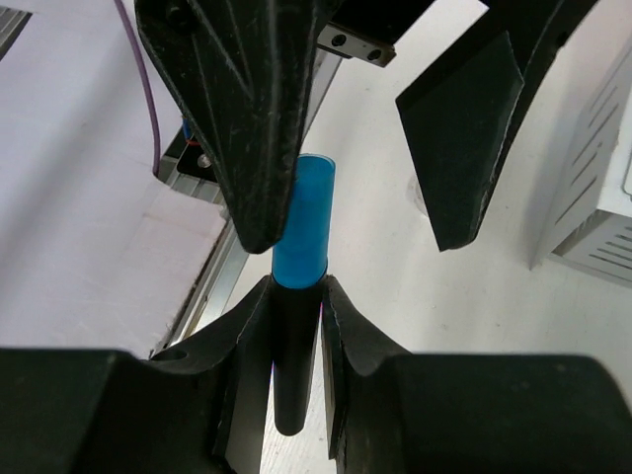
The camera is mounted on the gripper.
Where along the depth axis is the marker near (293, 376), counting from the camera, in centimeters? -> Around 13.5 centimeters.
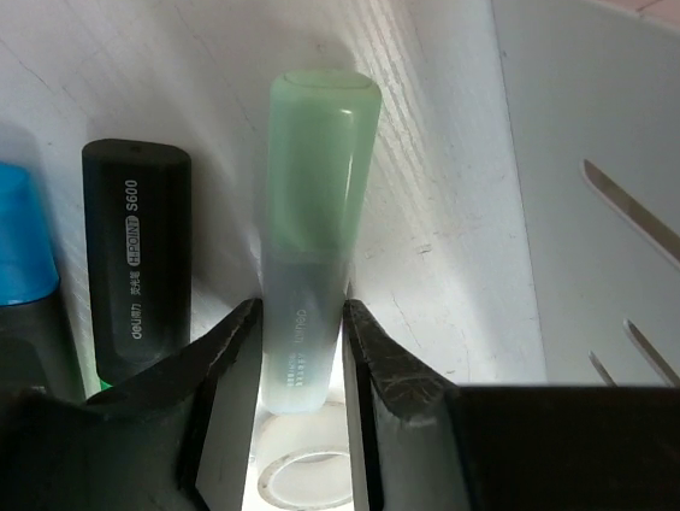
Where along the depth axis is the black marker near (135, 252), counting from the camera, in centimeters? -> Around 11.5 centimeters.
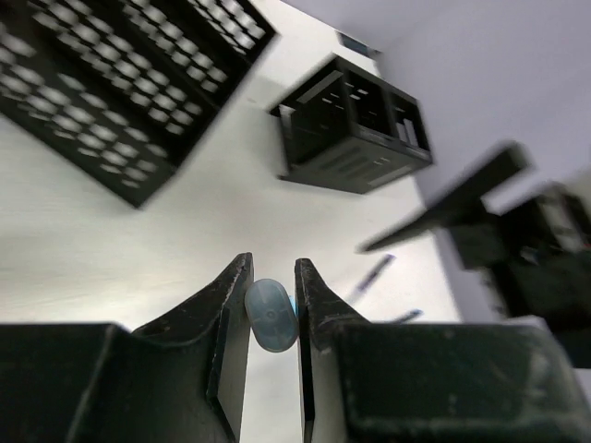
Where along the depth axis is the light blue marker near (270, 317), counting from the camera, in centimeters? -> Around 11.4 centimeters.
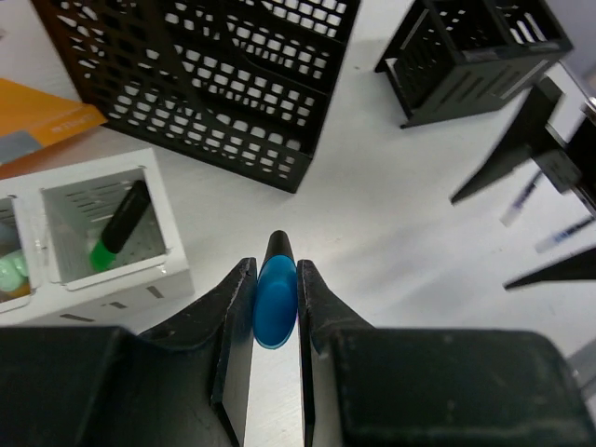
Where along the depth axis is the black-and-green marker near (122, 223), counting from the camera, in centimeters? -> Around 31.1 centimeters.
